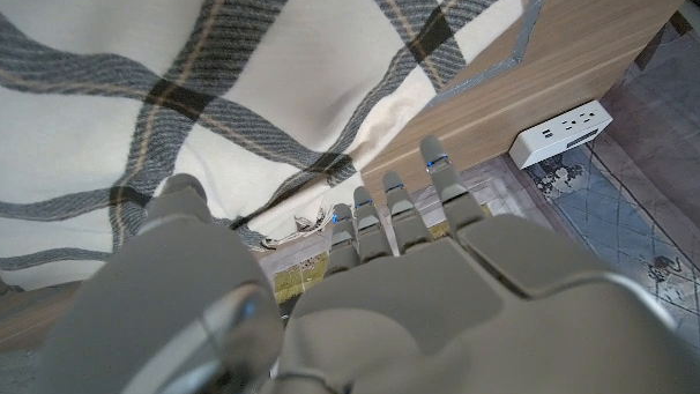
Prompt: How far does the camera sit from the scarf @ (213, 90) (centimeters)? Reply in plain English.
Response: The distance between the lens and the scarf @ (213, 90) is 19.7 centimeters.

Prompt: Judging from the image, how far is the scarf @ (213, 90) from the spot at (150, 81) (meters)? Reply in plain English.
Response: The distance from the scarf @ (213, 90) to the spot at (150, 81) is 0.040 meters.

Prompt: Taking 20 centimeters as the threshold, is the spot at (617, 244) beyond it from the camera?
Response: Yes

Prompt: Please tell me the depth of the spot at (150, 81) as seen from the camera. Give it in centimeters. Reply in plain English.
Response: The range from the camera to the spot at (150, 81) is 18.1 centimeters.

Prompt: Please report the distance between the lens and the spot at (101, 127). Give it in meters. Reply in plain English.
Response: From the lens, the spot at (101, 127) is about 0.201 meters away.

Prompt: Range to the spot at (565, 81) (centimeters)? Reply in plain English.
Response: The distance between the lens and the spot at (565, 81) is 39.5 centimeters.

